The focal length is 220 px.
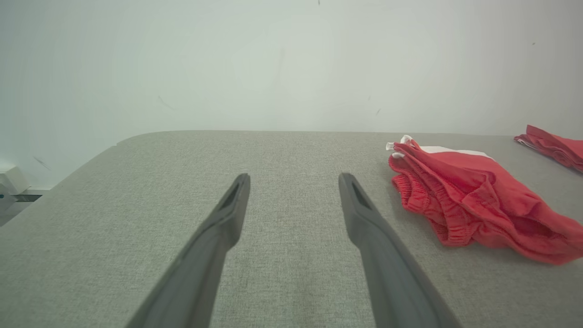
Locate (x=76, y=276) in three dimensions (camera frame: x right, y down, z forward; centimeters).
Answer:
(-19.8, 9.5, 18.9)

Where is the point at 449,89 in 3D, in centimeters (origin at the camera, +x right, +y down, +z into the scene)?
(44.5, -23.6, 60.2)

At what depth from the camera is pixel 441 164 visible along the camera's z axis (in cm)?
22.6

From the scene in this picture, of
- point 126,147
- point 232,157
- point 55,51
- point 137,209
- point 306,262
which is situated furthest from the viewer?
point 55,51

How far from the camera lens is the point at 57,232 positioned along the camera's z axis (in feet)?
0.75

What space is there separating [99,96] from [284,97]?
50.9cm

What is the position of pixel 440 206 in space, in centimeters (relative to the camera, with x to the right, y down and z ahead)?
(14.9, 3.3, 21.6)

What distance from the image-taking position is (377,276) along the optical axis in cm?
6.6

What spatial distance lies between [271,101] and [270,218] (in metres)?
0.44

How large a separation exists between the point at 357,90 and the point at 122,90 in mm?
637

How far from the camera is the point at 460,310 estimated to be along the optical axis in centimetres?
17.3

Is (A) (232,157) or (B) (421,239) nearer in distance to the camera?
(B) (421,239)

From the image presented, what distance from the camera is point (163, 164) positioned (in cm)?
33.8

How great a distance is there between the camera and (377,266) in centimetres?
6.7

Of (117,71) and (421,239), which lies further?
(117,71)

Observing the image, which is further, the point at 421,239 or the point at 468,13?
the point at 468,13

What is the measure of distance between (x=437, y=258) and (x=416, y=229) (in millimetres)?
36

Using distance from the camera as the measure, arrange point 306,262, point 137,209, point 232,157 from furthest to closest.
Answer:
1. point 232,157
2. point 137,209
3. point 306,262

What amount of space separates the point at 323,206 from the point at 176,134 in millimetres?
362

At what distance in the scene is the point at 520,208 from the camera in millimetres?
187

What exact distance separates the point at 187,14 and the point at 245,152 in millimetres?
404

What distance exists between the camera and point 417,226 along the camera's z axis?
238mm

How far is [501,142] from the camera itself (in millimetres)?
451
